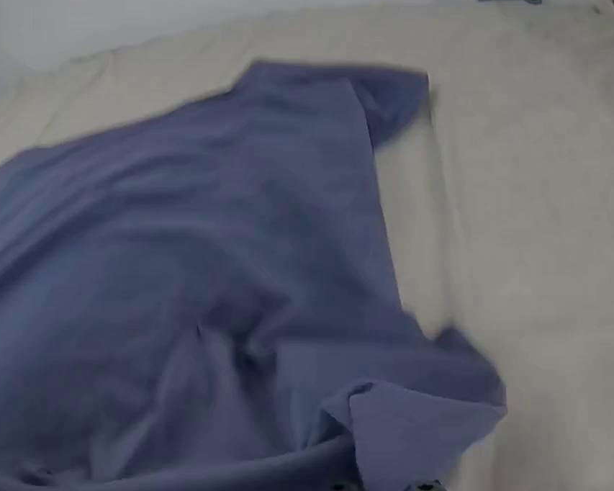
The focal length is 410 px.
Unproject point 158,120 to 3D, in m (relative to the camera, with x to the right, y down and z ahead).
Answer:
(-0.162, -0.134, 0.416)

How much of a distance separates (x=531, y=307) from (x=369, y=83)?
27.0 cm

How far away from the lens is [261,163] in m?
0.31

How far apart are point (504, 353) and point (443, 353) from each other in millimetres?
35

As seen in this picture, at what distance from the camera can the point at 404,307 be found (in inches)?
8.93

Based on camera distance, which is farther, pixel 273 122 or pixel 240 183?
pixel 273 122

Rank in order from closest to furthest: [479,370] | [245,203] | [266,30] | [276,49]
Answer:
[479,370] < [245,203] < [276,49] < [266,30]

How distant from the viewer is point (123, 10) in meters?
1.02

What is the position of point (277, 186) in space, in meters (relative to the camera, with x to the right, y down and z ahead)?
(-0.021, -0.042, 0.288)

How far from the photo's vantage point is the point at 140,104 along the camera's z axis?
538 millimetres

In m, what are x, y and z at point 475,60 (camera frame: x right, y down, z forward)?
(0.203, -0.242, 0.459)

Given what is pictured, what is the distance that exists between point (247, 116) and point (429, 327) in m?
0.27

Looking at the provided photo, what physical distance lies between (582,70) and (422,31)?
270 mm

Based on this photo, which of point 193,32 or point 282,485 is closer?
point 282,485

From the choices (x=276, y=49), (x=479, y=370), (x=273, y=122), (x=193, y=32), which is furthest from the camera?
(x=193, y=32)

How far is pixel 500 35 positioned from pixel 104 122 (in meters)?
0.59

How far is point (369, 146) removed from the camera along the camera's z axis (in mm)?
314

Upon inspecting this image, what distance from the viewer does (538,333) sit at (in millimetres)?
194

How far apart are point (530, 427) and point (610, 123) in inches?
12.94

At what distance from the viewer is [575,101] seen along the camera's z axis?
1.164 feet

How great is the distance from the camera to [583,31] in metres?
0.54

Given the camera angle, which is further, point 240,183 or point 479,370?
point 240,183

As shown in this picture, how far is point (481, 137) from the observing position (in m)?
0.33
